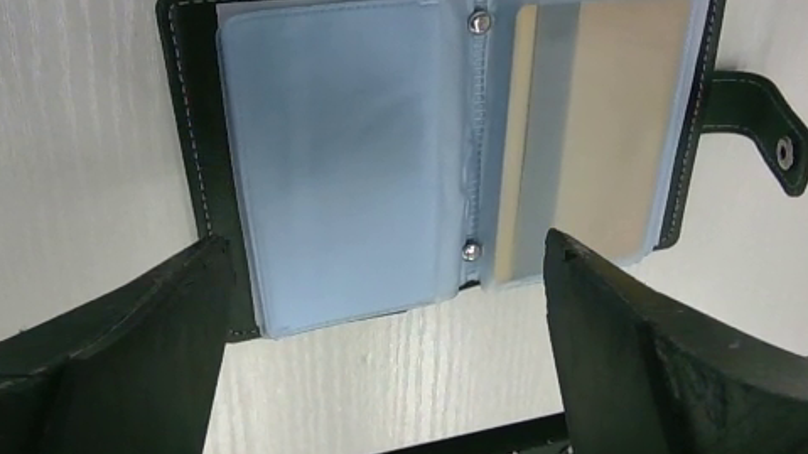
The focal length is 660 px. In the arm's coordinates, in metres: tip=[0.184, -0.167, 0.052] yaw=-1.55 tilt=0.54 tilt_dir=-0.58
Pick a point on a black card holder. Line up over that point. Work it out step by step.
Black card holder: pixel (719, 102)
Going straight down, the gripper lands at: (348, 191)
Offset right in the image ≈ 0.121 m
Offset up in the image ≈ 0.010 m
Image right, in the arm's axes = (cos(yaw), sin(yaw)) = (cos(-1.55), sin(-1.55)) = (0.021, -1.000)
Image up, in the arm's axes = (-sin(yaw), cos(yaw)) = (1.000, 0.021)
Move = offset right × image right + offset up × image up = 0.121 × (0.021, -1.000) + 0.010 × (1.000, 0.021) = (0.013, -0.121) m
New position = tip + move = (0.184, -0.167) + (0.013, -0.121) = (0.197, -0.288) m
Length of the move = √(0.013² + (-0.121)²) = 0.122 m
Already lined up (within 0.02 m)? 0.122 ≥ 0.02, so no
